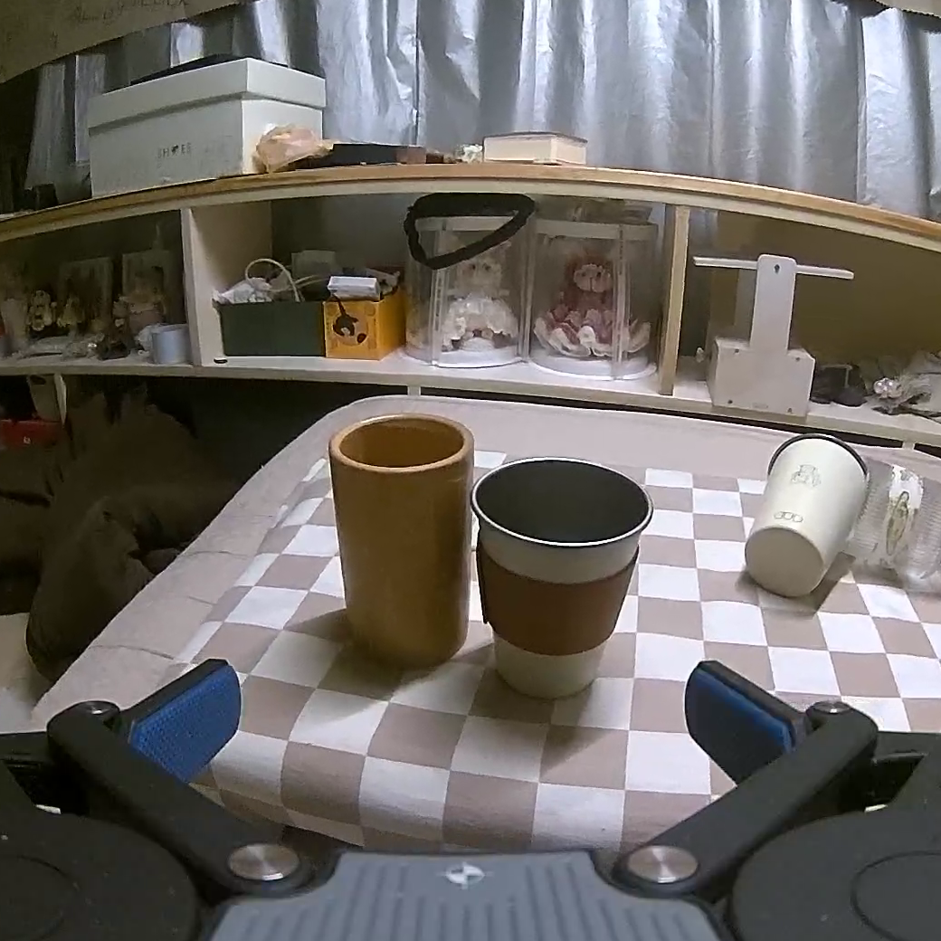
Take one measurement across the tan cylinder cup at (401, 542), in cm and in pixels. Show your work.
Actual size ≈ 13.6 cm
Endpoints: (401, 415), (401, 666)
Size in pixels = 666 - 415 = 251 px
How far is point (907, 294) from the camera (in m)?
0.911
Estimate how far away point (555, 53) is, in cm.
93.9
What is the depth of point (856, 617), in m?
0.387
